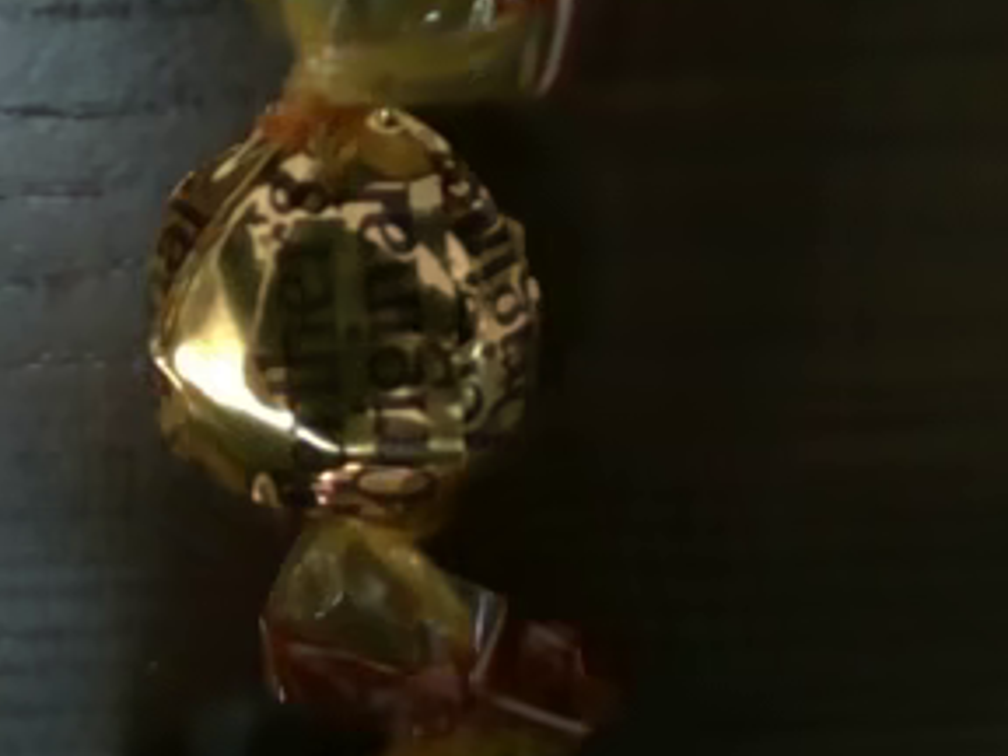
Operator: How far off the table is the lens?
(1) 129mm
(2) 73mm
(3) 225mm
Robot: (2)
